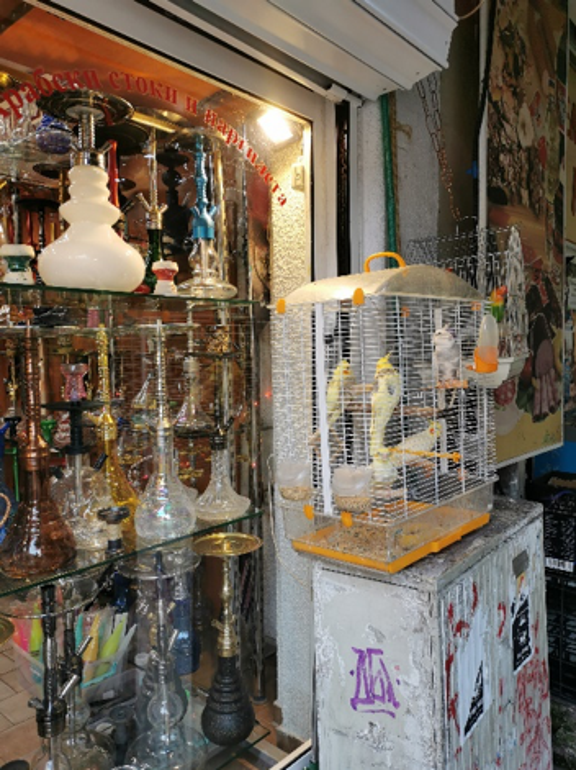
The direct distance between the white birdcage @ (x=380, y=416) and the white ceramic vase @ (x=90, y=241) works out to 0.7 metres.
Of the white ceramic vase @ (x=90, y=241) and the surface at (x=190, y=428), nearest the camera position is the white ceramic vase @ (x=90, y=241).
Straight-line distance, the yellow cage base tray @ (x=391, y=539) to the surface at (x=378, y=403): 0.3 metres.
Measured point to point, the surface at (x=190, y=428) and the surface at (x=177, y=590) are 0.4 metres apart.
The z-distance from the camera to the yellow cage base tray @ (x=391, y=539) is 1.6 metres.
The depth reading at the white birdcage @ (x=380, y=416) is 1.6 metres.
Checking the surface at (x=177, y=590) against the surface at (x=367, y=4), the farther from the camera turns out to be the surface at (x=177, y=590).
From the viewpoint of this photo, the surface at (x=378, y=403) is 1.6 metres away.
